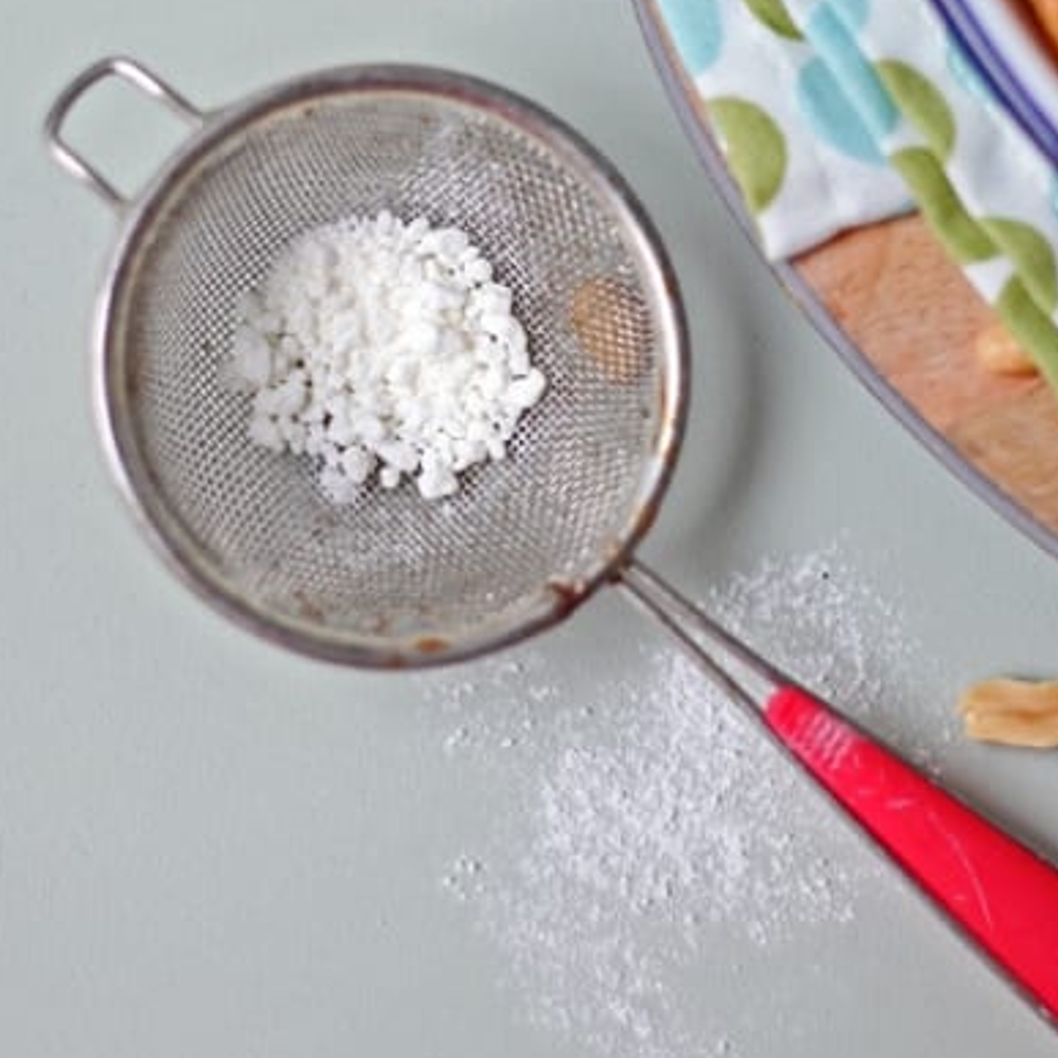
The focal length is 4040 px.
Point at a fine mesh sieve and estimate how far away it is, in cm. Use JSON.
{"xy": [561, 507], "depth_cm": 53.4}
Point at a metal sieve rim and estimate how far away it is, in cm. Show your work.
Position in the image: (165, 206)
Edge pixels: (61, 97), (630, 550)
Size in the image = sqrt((630 - 61)^2 + (550 - 97)^2) = 727 px
Actual size ≈ 9.4 cm
Distance from the camera = focal length * actual size / size in the image = 4040 * 9.4 / 727 = 52.2 cm
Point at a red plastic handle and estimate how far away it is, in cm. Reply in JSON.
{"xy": [1053, 939], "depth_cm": 52.3}
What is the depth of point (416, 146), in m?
0.539
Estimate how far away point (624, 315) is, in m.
0.536
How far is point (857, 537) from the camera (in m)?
0.533
